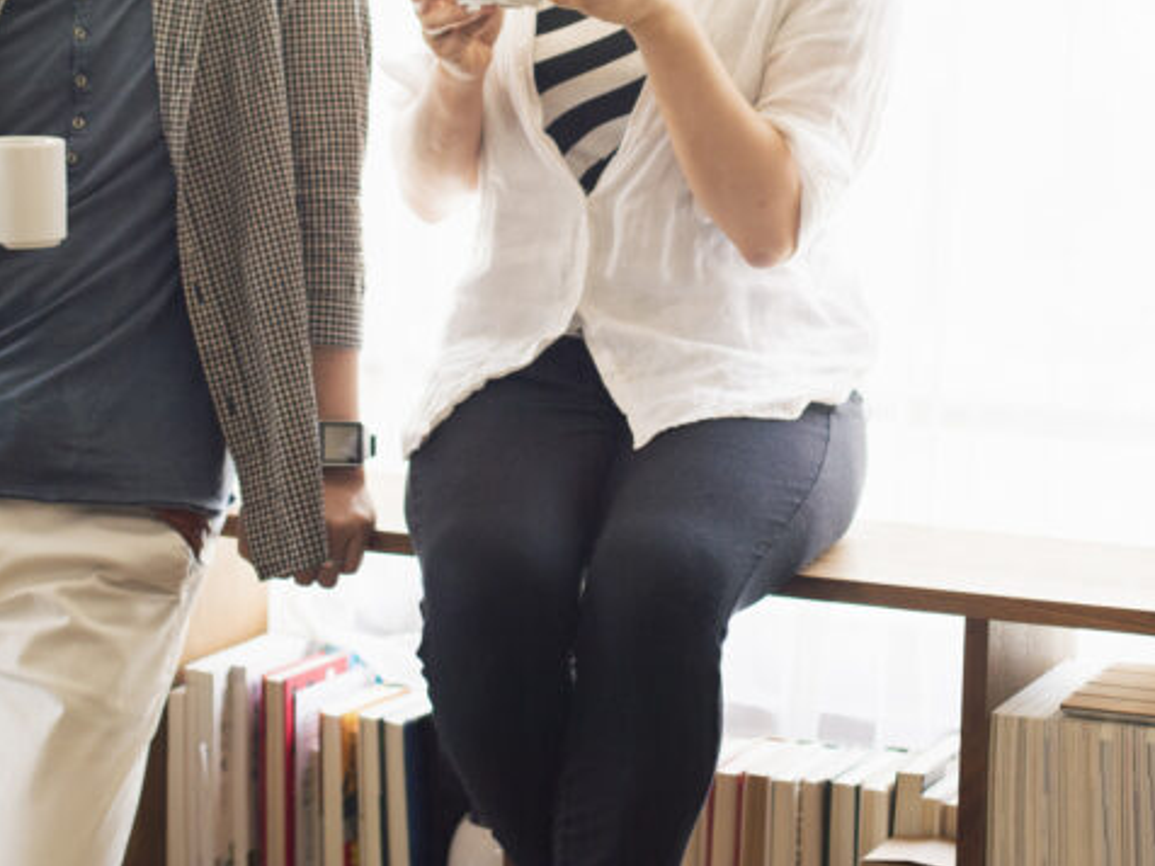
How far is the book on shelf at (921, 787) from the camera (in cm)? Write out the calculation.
Opposite edges: (933, 744), (927, 839)
Real size ≈ 9.2 cm
Size in pixels = √((933 − 927)² + (839 − 744)²) = 95 px
Focal length ≈ 2120 px
Distance = focal length × real size ÷ size in pixels = 2120 × 9.2 ÷ 95 = 205.3 cm
